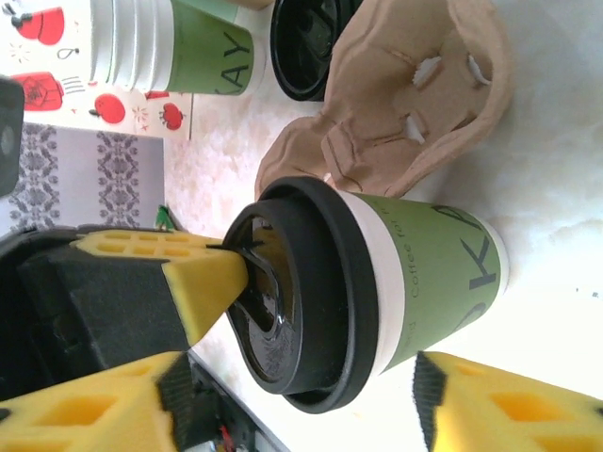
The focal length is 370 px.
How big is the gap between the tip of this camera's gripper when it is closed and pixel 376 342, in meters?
0.03

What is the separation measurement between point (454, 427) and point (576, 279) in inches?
5.18

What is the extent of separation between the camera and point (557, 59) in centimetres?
16.5

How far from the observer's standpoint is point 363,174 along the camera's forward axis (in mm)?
217

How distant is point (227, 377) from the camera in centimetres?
49.1

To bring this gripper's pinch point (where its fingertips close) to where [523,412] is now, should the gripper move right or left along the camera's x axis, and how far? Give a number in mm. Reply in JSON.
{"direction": "right", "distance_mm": 42}

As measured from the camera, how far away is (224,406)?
19.08 inches

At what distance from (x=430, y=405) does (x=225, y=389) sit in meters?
0.47

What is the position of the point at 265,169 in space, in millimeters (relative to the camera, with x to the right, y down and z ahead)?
(-29, -48, 290)

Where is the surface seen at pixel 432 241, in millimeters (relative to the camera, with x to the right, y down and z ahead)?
(48, 4, 136)

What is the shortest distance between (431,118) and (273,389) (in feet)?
0.57

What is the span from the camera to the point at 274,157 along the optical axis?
0.915 feet

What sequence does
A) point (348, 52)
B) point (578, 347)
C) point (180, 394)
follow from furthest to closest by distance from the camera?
point (348, 52) → point (578, 347) → point (180, 394)

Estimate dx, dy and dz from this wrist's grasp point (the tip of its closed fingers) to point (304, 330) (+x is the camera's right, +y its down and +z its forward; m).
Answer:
(0.000, -0.006, 0.014)

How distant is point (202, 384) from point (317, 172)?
407 millimetres

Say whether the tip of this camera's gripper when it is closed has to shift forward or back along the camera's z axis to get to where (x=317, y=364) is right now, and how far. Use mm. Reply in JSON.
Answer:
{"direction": "forward", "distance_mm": 20}

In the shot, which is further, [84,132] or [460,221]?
[84,132]

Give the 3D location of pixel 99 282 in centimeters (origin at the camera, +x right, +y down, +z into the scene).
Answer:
(-6.9, 1.8, 12.5)

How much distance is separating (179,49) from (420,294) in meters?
0.30

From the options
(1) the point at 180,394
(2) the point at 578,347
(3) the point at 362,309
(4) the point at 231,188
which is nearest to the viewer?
(1) the point at 180,394

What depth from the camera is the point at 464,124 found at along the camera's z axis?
202 millimetres

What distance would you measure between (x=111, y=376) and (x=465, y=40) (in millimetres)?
180

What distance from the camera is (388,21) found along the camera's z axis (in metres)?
0.19

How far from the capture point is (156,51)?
1.001 feet

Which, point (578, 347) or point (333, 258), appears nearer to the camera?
point (333, 258)

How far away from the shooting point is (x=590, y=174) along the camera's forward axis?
0.16m

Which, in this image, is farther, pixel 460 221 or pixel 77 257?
pixel 460 221
